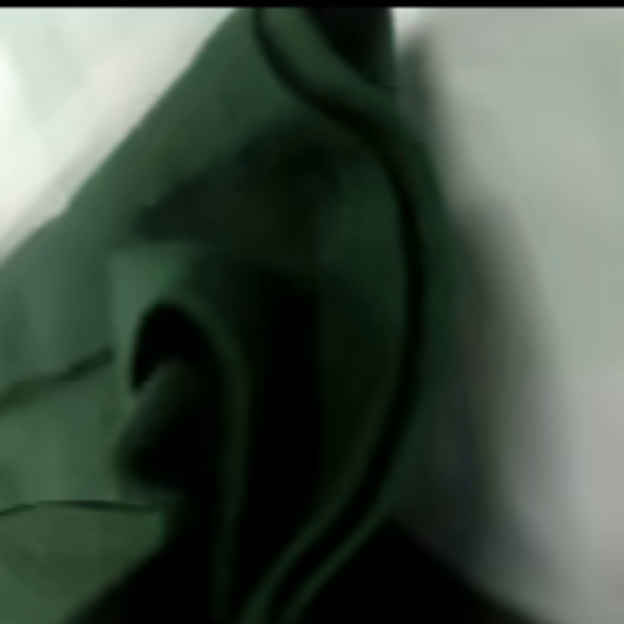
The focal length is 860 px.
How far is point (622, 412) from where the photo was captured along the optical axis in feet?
0.400

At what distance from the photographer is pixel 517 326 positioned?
0.420 ft

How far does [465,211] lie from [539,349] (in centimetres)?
2.3

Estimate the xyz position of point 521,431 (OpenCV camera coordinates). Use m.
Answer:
(0.032, 0.018, 0.131)

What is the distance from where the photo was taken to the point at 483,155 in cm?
12.5

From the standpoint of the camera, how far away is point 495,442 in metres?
0.134

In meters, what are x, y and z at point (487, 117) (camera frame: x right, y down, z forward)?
(0.024, -0.027, 0.123)

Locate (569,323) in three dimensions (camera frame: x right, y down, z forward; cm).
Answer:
(3.7, 0.2, 12.4)

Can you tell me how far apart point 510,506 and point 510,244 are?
4.1 centimetres

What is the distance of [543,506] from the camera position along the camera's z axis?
135 millimetres

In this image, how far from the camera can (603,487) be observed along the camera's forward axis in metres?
0.127

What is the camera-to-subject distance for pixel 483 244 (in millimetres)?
127

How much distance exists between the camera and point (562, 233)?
12.0cm

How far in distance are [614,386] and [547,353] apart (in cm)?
1.1

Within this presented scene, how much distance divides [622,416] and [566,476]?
15 millimetres

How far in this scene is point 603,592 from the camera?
13.1 cm
